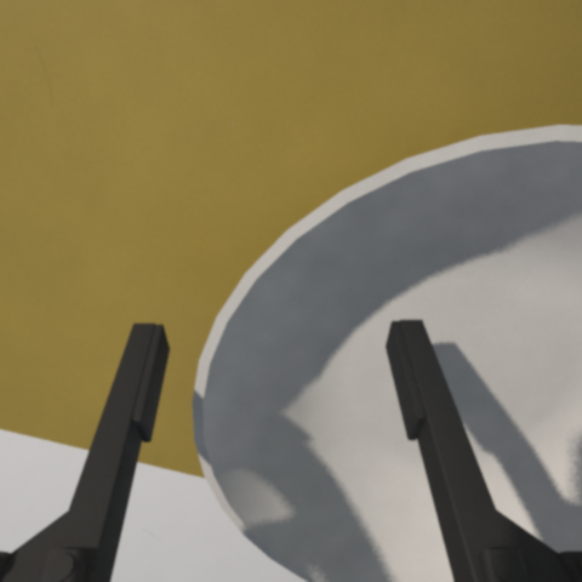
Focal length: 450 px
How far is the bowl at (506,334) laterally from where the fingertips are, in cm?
Right: 7.4 cm
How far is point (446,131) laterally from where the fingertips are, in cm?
Right: 4.6 cm
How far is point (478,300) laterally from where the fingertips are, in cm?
Right: 6.3 cm
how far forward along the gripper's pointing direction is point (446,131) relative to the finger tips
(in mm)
35 mm
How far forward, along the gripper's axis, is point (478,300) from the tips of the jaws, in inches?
0.6 in
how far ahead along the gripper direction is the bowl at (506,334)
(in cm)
1.1 cm
